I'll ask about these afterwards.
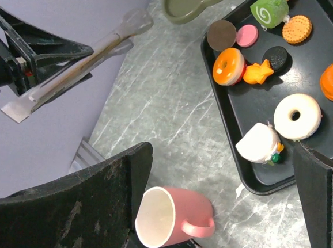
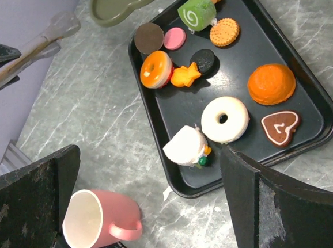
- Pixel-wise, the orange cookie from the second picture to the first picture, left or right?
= right
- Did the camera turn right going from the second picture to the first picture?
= no
